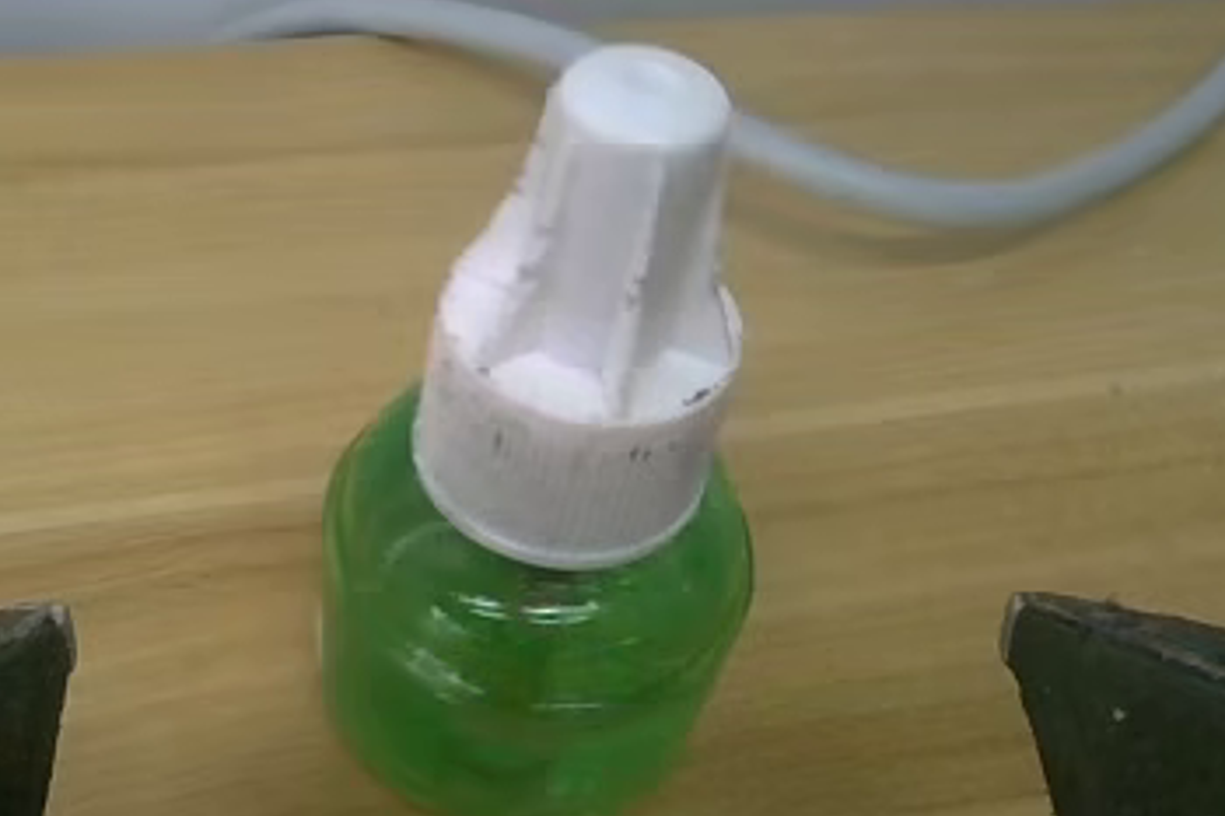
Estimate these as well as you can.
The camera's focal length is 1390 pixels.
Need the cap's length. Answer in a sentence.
A ruler laid along the cap would read about 4.1 centimetres.
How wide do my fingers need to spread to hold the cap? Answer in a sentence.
The breadth of the cap is about 2.2 centimetres.
